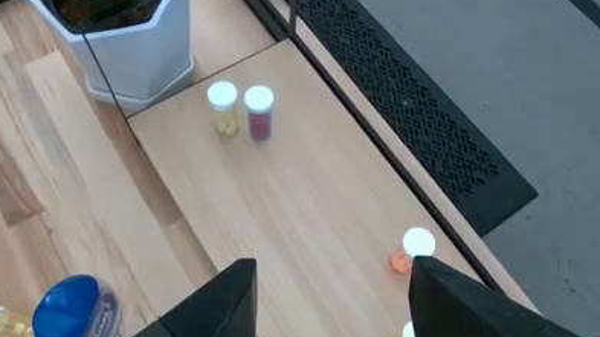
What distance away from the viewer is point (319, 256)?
0.449m

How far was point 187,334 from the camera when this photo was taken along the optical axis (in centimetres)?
6.7

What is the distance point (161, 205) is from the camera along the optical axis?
51.1 centimetres

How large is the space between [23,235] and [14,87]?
0.609 feet

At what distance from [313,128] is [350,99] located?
0.077 m

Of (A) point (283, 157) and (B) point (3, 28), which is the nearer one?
(A) point (283, 157)

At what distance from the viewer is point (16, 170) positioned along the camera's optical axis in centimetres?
52.0

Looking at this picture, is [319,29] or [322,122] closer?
[322,122]

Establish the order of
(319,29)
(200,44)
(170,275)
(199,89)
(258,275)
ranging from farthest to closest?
(319,29), (200,44), (199,89), (170,275), (258,275)

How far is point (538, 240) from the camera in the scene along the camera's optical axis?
1419mm

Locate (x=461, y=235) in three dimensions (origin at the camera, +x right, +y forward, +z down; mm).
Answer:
(163, 501, 69)

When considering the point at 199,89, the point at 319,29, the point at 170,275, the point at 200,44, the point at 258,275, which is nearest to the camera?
the point at 258,275

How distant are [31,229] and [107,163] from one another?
0.102 m

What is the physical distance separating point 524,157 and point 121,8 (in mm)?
1386

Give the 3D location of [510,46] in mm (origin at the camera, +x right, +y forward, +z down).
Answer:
(722, 1736, -417)

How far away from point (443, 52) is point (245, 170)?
139.3 cm

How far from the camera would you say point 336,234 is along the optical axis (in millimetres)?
460

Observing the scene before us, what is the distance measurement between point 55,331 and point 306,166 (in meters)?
0.262

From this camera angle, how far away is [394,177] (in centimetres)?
48.9

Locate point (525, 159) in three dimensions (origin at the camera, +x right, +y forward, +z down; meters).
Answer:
(0.692, 1.535, -0.026)

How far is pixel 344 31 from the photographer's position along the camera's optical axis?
986mm

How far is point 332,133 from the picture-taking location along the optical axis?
1.662ft

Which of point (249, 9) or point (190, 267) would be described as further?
point (249, 9)
